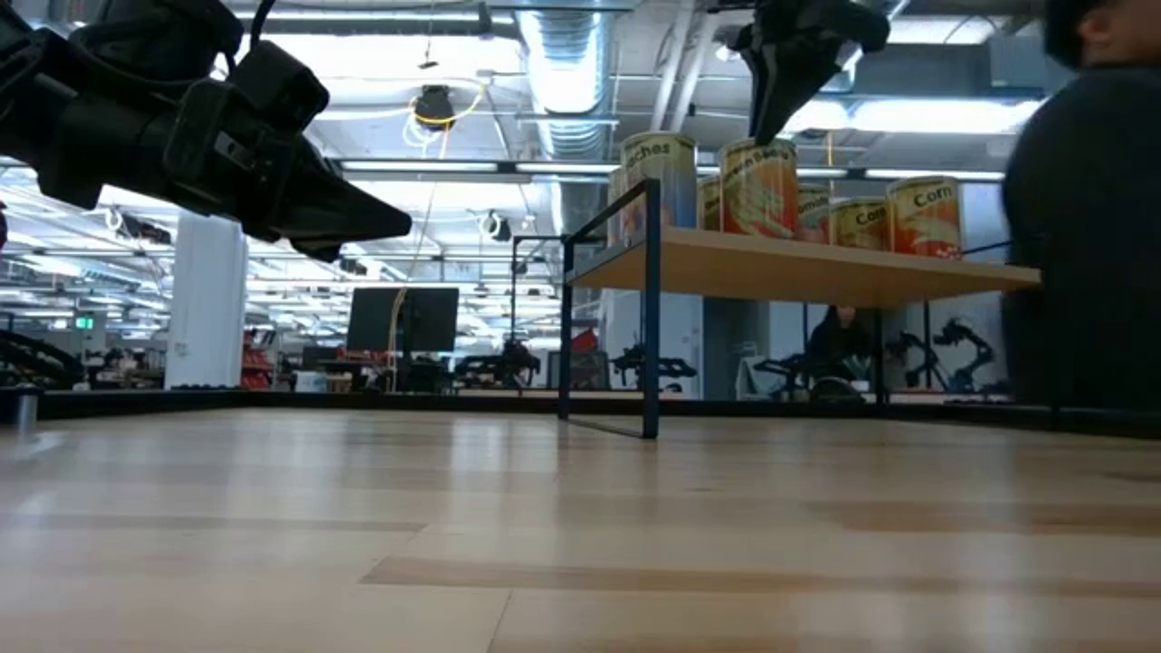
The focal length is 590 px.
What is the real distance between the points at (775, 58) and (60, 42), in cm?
46.7
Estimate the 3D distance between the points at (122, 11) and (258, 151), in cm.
12.1
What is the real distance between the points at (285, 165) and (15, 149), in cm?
17.9
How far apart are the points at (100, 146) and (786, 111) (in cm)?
46.9
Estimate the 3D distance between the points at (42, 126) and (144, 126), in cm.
7.3
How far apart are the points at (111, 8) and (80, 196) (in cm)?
11.6
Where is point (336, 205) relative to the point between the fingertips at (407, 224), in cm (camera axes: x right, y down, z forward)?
-3.9, -0.9, -1.5
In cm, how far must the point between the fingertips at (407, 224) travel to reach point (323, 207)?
5.0
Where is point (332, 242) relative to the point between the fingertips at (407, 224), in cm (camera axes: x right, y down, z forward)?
-5.2, 1.0, 1.1
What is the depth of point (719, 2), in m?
0.45
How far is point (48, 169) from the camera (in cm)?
35.3
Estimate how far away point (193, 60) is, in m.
0.37
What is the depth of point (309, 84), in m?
0.38
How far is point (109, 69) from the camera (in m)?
0.36
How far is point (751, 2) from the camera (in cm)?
46.6
